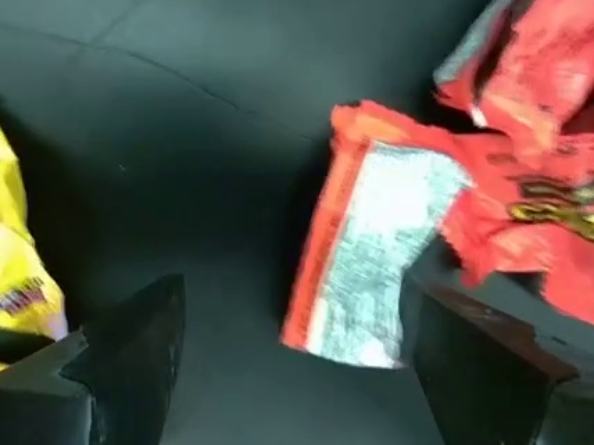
[INFO] the spot at pixel (510,192) distance to camera (millimeters): 124
[INFO] the spot at pixel (394,258) distance to camera (millimeters): 115
[INFO] the spot at pixel (294,161) distance to camera (millimeters): 130
[INFO] the spot at pixel (401,426) distance to camera (millimeters): 162
[INFO] the spot at pixel (50,248) distance to camera (millimeters): 121
[INFO] the spot at pixel (150,172) distance to camera (millimeters): 122
[INFO] straight-line distance the spot at pixel (150,172) to the spot at pixel (510,192) (millimeters): 96
